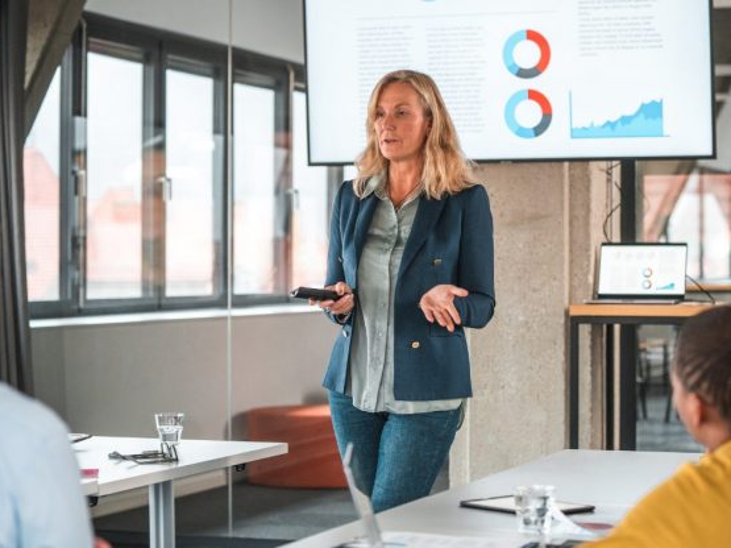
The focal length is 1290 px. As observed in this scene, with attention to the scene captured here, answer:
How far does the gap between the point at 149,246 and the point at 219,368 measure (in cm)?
65

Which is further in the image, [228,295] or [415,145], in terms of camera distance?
[228,295]

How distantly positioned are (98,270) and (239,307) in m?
0.71

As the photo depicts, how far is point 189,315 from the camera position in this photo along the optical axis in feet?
19.3

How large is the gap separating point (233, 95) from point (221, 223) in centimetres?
58

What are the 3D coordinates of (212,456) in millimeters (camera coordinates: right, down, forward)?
(-375, 448, 3180)

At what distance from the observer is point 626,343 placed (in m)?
5.39

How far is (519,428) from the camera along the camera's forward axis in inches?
198

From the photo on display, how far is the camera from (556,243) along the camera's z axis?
4.97 metres

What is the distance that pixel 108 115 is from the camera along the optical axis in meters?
5.98

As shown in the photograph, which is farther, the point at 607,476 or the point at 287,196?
the point at 287,196

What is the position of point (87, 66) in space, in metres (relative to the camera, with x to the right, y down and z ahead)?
(-1.28, -0.96, 6.01)

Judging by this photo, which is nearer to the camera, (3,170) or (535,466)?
(535,466)

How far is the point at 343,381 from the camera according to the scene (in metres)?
2.99

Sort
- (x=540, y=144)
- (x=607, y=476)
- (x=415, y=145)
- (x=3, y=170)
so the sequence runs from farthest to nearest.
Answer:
(x=3, y=170) > (x=540, y=144) > (x=415, y=145) > (x=607, y=476)

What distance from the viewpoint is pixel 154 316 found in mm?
5929

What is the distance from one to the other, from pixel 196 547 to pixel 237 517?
268 mm

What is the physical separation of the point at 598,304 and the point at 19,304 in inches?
103

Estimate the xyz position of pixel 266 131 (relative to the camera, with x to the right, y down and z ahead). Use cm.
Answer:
(-44, -64, 583)

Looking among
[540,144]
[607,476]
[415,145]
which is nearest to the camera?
[607,476]

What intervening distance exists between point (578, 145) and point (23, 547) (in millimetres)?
3496

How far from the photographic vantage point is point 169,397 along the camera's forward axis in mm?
5919

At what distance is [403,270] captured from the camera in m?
3.01
